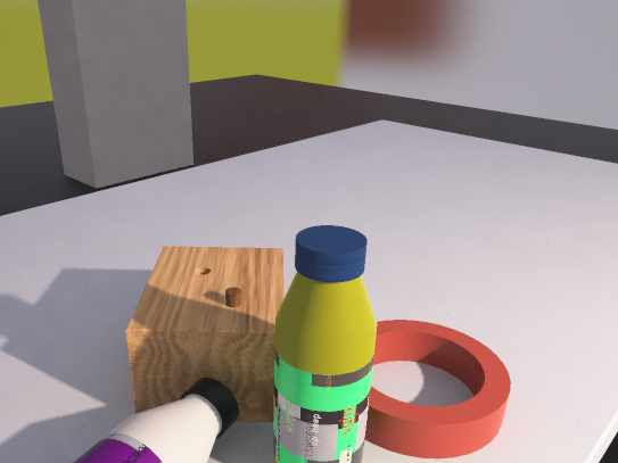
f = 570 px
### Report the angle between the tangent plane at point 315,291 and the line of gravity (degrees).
21

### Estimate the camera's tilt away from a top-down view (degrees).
67

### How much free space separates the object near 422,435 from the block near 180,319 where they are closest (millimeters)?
30

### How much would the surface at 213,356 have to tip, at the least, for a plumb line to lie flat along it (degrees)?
0

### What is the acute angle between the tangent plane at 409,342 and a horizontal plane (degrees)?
90

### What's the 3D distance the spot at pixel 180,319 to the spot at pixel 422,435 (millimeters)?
144

